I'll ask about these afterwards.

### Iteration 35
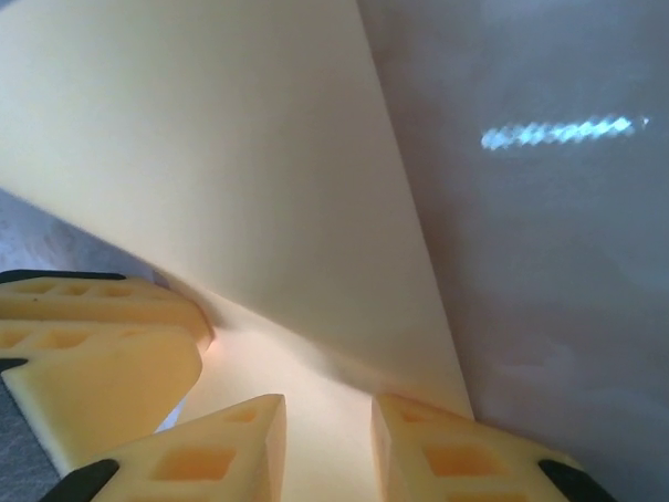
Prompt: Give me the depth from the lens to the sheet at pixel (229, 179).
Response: 0.098 m


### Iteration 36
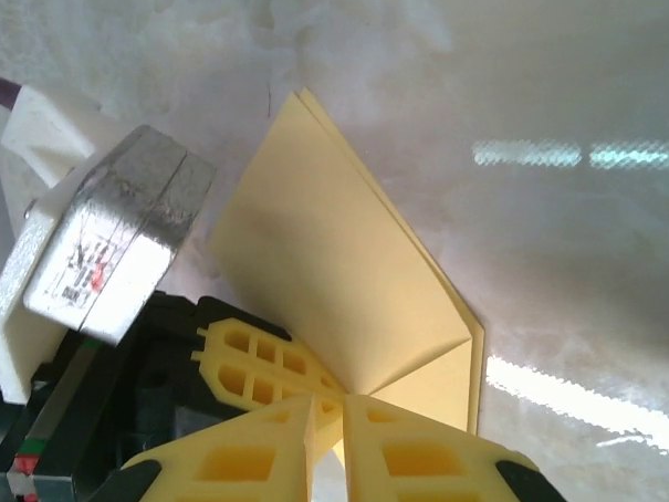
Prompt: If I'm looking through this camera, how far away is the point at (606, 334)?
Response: 0.096 m

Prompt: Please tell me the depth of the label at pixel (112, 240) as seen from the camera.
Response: 0.083 m

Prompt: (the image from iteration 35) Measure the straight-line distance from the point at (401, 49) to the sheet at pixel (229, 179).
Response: 0.049 m

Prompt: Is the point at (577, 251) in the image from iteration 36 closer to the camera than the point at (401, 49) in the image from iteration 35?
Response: No


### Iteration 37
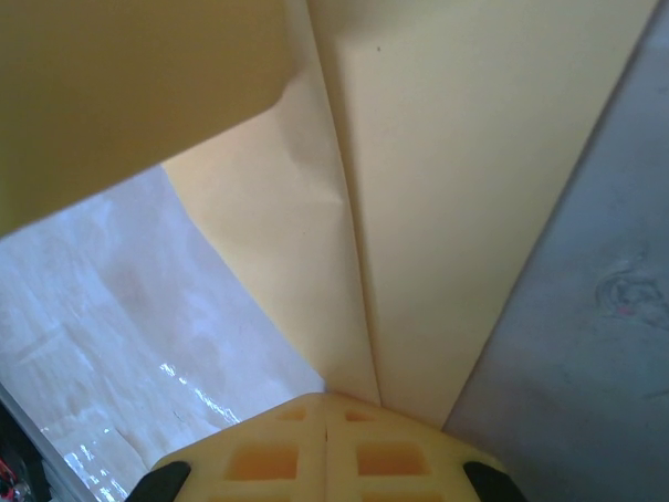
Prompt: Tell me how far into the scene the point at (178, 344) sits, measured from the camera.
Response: 0.123 m

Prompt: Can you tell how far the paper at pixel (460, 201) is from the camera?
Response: 0.060 m

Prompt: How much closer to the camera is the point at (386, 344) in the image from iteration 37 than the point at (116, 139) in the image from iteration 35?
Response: 0.045 m

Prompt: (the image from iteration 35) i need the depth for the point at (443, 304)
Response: 0.074 m

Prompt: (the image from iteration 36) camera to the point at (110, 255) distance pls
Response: 0.084 m

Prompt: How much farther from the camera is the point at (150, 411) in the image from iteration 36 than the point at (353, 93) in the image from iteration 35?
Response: 0.045 m

